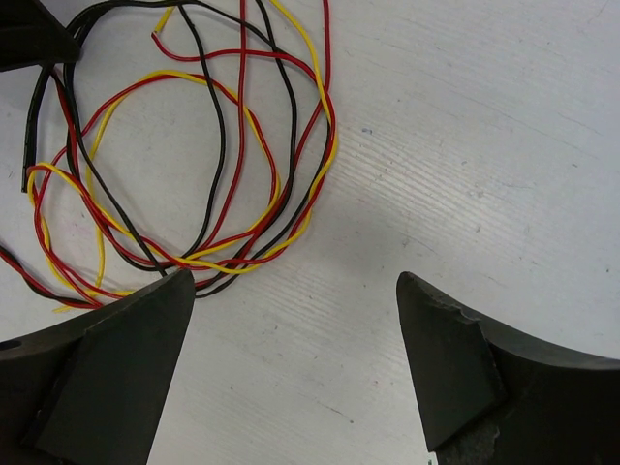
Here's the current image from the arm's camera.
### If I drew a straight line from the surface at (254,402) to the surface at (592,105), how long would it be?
297 millimetres

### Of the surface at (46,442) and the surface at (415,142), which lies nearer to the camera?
the surface at (46,442)

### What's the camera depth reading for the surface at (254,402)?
278 millimetres

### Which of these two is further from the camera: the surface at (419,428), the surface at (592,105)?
the surface at (419,428)

